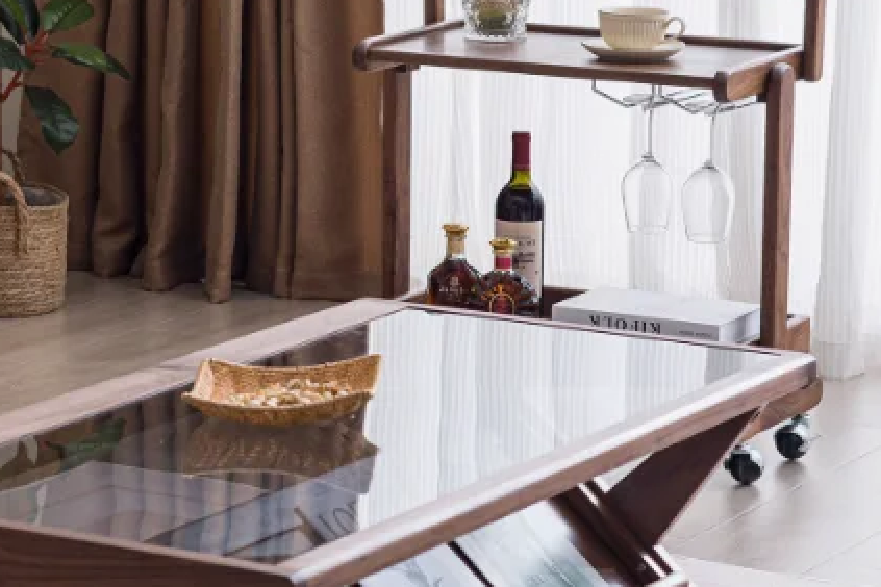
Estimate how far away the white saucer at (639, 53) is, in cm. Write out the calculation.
Edges: (583, 48), (683, 48)
Actual size ≈ 14.6 cm
Size in the image = 683 - 583 = 100 px
Focal length ≈ 3780 px
Depth = focal length * actual size / size in the image = 3780 * 14.6 / 100 = 551.9 cm
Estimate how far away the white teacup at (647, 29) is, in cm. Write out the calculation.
Edges: (598, 29), (685, 29)
Actual size ≈ 12.6 cm
Size in the image = 685 - 598 = 87 px
Depth = focal length * actual size / size in the image = 3780 * 12.6 / 87 = 547.4 cm
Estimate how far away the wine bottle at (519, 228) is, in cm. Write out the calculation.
Edges: (529, 131), (529, 289)
Actual size ≈ 23.2 cm
Size in the image = 289 - 131 = 158 px
Depth = focal length * actual size / size in the image = 3780 * 23.2 / 158 = 555.0 cm
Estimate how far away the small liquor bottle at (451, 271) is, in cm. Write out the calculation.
Edges: (459, 223), (450, 306)
Actual size ≈ 12.2 cm
Size in the image = sqrt((459 - 450)^2 + (306 - 223)^2) = 83 px
Depth = focal length * actual size / size in the image = 3780 * 12.2 / 83 = 555.6 cm
